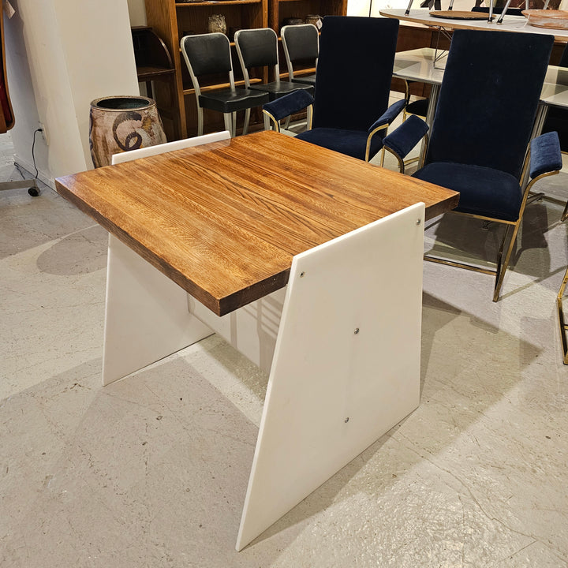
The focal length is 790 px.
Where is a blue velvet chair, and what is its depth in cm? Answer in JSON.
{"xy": [488, 132], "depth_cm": 290.2}
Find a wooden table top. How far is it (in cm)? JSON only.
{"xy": [241, 210], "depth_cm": 201.3}
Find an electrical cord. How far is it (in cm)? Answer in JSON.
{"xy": [32, 151], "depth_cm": 370.2}
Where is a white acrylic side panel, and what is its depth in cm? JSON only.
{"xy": [338, 362], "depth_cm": 197.5}
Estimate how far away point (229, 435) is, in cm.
223.3
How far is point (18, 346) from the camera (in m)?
2.526
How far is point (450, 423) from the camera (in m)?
2.277
